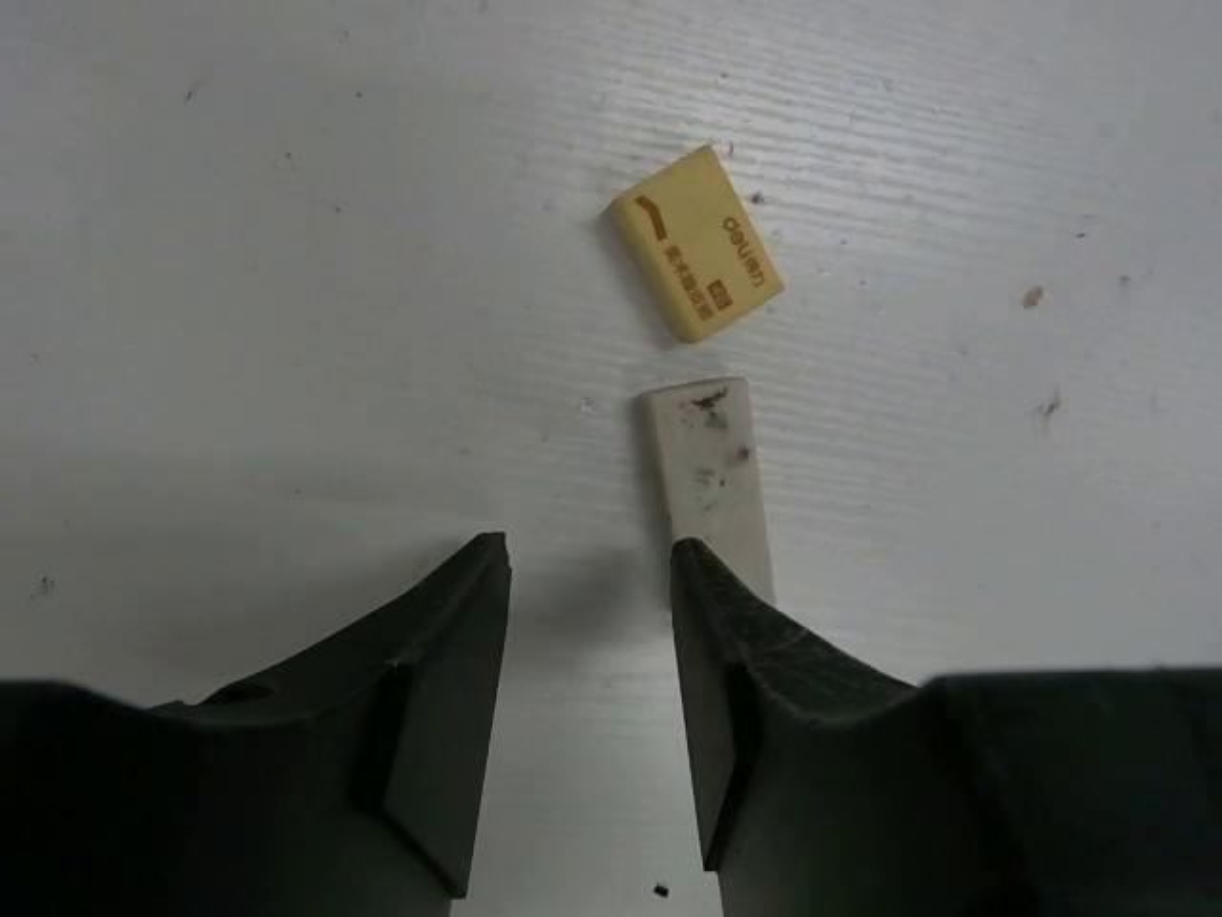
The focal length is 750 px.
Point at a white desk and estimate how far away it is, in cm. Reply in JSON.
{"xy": [287, 287], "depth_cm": 14.3}
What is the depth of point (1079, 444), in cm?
17.9
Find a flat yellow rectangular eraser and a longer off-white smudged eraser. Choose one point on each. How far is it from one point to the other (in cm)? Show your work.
Flat yellow rectangular eraser: at (697, 245), depth ~ 14.4 cm
Longer off-white smudged eraser: at (709, 478), depth ~ 15.3 cm
Difference in the image plane ~ 4.5 cm
Depth difference = 15.3 - 14.4 = 0.9 cm
Total distance = sqrt(difference in the image plane**2 + depth difference**2) = sqrt(4.5**2 + 0.9**2) = 4.6 cm
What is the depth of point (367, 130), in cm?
14.1
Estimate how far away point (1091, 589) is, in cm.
18.6
